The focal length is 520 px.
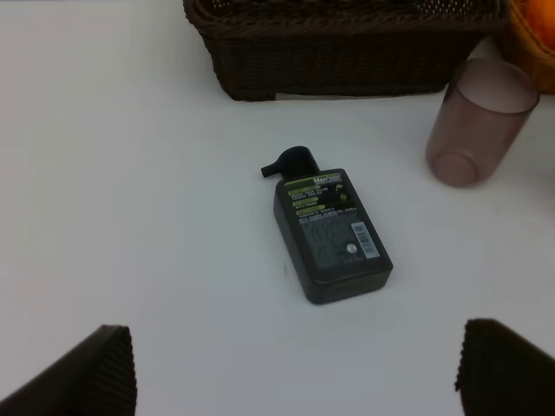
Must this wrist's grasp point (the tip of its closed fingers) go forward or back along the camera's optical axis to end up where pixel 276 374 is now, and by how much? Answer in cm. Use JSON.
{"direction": "forward", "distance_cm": 24.2}

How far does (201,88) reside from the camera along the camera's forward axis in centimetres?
54.6

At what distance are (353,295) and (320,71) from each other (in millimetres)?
224

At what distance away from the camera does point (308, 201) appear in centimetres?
41.3

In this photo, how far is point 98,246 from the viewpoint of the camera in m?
0.420

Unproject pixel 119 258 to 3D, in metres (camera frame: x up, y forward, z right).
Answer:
(-0.038, 0.415, -0.127)

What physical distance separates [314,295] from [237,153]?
0.169 metres

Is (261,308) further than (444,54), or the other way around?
(444,54)

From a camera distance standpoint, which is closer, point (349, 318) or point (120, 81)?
point (349, 318)

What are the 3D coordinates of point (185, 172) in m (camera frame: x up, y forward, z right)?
(0.033, 0.474, -0.087)

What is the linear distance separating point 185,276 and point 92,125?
0.193 m

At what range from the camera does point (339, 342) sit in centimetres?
38.3

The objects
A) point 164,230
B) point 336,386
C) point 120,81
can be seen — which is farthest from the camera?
point 120,81

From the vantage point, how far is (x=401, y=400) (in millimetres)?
359

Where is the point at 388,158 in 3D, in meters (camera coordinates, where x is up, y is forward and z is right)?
(0.049, 0.501, 0.102)

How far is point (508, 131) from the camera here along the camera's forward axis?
0.412 metres

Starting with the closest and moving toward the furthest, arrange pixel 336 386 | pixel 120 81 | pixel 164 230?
pixel 336 386
pixel 164 230
pixel 120 81

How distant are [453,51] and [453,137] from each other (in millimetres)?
104

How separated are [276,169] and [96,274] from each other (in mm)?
173

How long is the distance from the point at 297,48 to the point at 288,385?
11.35 inches

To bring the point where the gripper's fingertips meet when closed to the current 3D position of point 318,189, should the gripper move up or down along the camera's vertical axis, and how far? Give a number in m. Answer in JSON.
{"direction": "up", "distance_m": 0.047}

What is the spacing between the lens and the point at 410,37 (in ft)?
1.555

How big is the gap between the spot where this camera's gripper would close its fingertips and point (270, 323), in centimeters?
27.0

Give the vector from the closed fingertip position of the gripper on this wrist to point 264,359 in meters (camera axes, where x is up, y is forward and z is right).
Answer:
(-0.075, 0.248, -0.016)

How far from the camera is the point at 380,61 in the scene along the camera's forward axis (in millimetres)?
500

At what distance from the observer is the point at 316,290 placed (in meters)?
0.381
